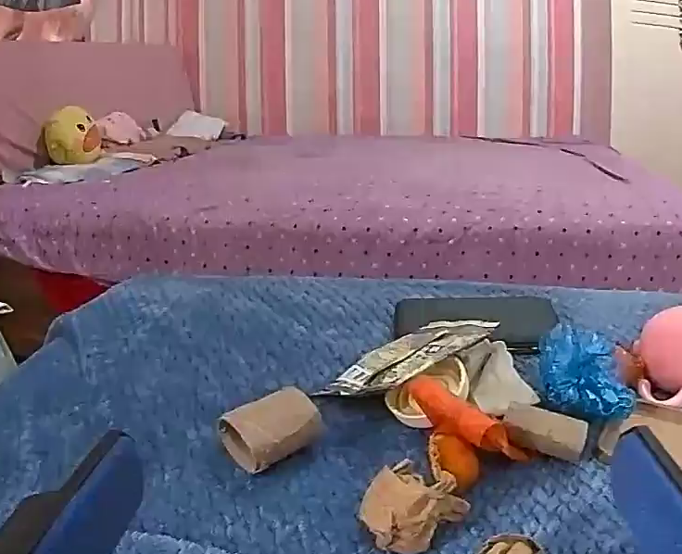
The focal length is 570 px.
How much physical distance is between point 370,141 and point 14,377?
92.12 inches

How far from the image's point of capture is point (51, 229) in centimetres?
131.7

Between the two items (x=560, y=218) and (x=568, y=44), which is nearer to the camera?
(x=560, y=218)

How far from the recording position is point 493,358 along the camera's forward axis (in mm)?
437

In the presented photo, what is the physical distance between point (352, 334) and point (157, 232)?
2.800 ft

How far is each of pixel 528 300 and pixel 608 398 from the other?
0.200m

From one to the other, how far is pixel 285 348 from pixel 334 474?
0.178 metres

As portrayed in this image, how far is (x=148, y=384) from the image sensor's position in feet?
1.477

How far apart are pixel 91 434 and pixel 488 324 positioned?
314mm

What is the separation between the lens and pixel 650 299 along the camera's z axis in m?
0.555

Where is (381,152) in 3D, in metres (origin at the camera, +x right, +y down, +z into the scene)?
(0.151, -0.473, 2.139)

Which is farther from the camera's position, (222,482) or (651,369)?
(651,369)

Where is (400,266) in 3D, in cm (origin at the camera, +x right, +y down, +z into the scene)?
(12.2, -2.2, 116.6)

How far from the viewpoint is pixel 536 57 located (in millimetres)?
2780

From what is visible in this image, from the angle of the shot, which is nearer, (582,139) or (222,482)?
(222,482)

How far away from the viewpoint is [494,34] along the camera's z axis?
2.787 metres

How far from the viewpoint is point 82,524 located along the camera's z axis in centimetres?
8.2

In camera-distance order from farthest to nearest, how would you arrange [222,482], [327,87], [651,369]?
[327,87], [651,369], [222,482]

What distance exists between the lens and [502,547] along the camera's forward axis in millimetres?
235

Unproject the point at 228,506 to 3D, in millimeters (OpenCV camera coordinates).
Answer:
(-68, 137, 319)

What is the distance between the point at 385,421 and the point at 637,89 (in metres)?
2.361

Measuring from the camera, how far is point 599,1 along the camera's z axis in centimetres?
227.2

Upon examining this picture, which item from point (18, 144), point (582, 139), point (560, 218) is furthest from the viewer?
point (582, 139)
